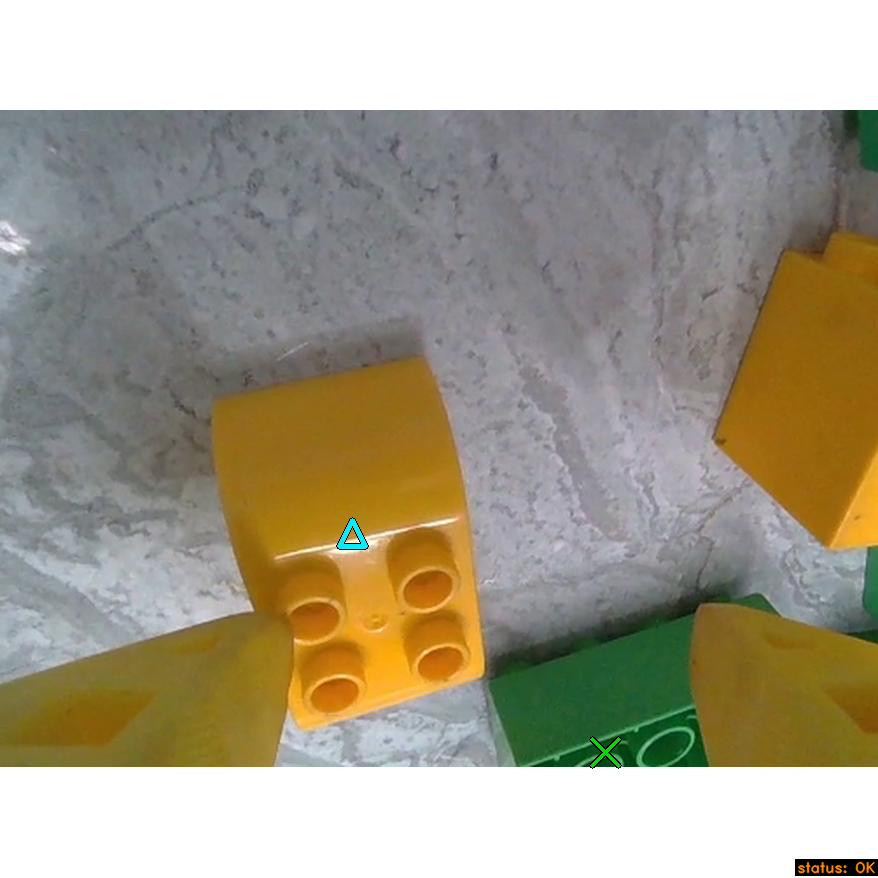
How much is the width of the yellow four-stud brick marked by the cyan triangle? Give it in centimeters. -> about 3.1 cm
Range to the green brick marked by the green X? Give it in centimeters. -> about 13.2 cm
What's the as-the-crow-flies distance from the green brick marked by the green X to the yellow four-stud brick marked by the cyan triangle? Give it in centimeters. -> about 7.9 cm
